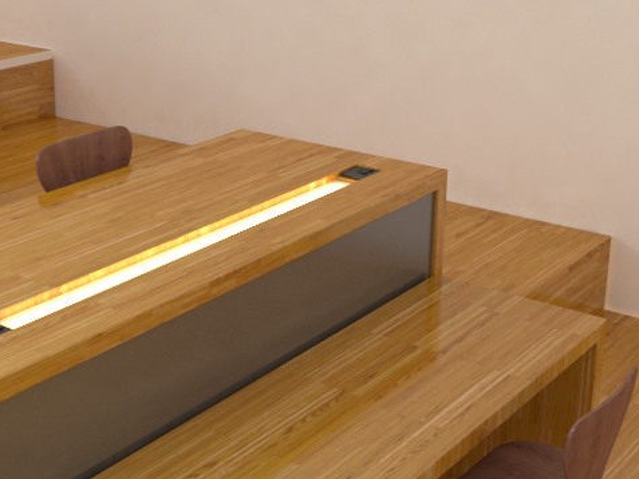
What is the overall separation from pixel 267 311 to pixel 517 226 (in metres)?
2.22

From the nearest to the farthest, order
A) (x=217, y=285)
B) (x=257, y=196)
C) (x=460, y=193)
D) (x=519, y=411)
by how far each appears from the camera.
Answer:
1. (x=217, y=285)
2. (x=257, y=196)
3. (x=519, y=411)
4. (x=460, y=193)

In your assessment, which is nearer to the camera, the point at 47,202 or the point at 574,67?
the point at 47,202

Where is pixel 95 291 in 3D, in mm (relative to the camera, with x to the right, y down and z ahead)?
(-499, 116, 2629)

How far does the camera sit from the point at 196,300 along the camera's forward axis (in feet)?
8.61

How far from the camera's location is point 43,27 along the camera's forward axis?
249 inches

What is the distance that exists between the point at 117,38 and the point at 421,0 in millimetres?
1804

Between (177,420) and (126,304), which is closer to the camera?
(126,304)

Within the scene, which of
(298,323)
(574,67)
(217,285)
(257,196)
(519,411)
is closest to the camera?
(217,285)

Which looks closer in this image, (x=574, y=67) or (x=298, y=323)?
(x=298, y=323)

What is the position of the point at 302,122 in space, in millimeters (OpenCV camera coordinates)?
(-82, -546, 5524)

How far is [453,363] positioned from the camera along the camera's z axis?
3.01m

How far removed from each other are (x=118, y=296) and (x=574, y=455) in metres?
1.03

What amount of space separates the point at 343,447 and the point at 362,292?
0.73 metres

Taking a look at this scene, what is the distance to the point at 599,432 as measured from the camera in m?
2.67

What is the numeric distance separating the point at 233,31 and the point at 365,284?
264cm

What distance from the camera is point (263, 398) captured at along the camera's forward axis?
9.20ft

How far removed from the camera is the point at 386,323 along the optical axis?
3.23 metres

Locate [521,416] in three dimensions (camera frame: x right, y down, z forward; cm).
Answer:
(57, 50, 349)

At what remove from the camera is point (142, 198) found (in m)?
3.19

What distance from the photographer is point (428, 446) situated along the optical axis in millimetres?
2625

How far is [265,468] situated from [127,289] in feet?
1.59

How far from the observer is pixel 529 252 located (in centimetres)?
462
